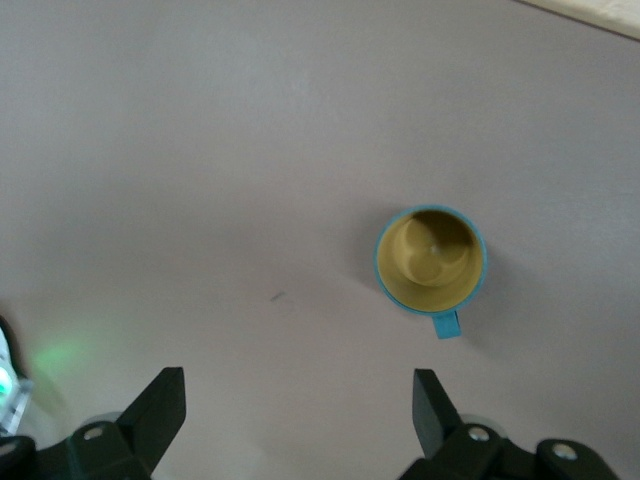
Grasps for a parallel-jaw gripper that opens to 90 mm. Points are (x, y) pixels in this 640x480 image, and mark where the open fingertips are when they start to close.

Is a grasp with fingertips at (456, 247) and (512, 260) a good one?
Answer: Yes

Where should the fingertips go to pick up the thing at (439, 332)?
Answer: [[388, 320], [416, 267]]

